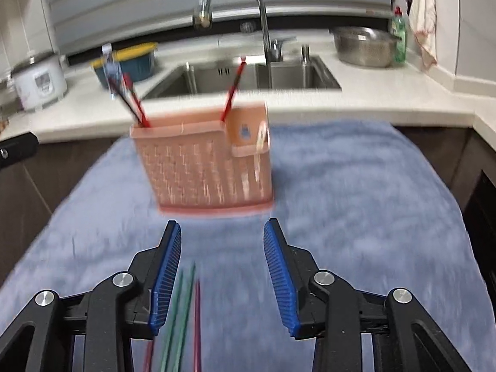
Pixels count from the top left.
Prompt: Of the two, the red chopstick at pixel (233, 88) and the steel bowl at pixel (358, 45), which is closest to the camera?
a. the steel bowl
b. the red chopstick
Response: b.

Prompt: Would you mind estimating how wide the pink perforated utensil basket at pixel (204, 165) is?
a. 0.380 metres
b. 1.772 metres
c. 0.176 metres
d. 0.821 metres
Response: c.

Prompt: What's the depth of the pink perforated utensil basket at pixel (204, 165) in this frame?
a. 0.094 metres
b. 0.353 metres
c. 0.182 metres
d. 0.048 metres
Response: b.

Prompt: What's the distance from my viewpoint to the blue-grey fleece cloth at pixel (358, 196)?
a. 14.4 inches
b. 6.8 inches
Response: a.

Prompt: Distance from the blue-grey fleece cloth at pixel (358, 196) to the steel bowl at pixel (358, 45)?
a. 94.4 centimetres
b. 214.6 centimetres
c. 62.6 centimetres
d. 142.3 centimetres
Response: c.

